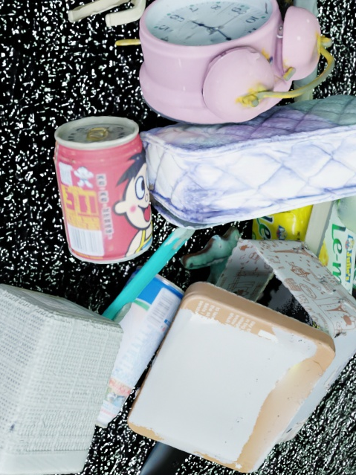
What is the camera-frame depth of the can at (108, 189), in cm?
50.8
